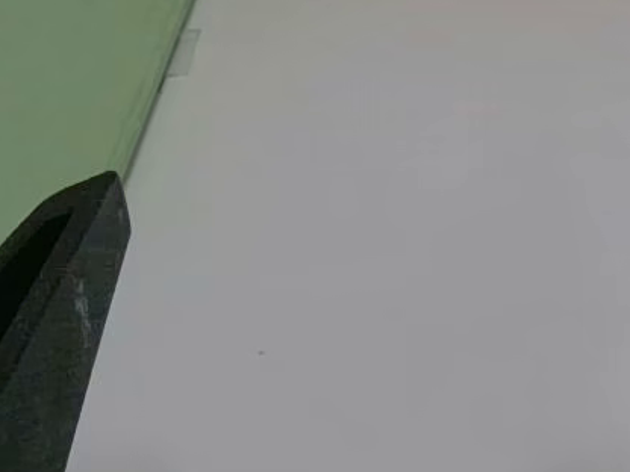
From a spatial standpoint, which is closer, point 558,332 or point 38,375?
point 38,375

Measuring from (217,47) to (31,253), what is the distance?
26.2 centimetres

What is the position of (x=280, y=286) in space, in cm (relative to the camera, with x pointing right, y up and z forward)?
(-0.8, -1.4, 26.5)

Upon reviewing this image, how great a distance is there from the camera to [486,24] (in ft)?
1.170

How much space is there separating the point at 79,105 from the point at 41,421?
25.4 cm

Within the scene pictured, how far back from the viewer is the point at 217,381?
0.795ft

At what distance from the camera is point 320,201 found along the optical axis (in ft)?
0.951

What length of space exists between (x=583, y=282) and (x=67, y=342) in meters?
0.180

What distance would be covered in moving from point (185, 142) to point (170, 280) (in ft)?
0.204

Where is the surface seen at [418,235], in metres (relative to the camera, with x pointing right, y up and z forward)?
(0.030, 0.000, 0.276)

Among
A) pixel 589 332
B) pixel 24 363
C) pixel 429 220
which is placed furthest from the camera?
pixel 429 220

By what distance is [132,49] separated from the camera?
1.184 ft

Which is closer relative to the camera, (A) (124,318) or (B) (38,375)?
(B) (38,375)

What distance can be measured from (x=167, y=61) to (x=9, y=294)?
254 mm

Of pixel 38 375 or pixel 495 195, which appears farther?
pixel 495 195

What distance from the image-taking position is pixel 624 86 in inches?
12.68

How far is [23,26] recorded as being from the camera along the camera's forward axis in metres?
0.377

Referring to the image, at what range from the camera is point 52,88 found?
34.6 cm

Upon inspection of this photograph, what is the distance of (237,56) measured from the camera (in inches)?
13.88

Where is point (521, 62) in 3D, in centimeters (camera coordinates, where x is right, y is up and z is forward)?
(7.2, 6.0, 33.8)

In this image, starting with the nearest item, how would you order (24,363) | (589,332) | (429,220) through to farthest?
(24,363) → (589,332) → (429,220)

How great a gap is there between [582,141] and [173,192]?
0.126m

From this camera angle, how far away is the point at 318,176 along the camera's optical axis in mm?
299
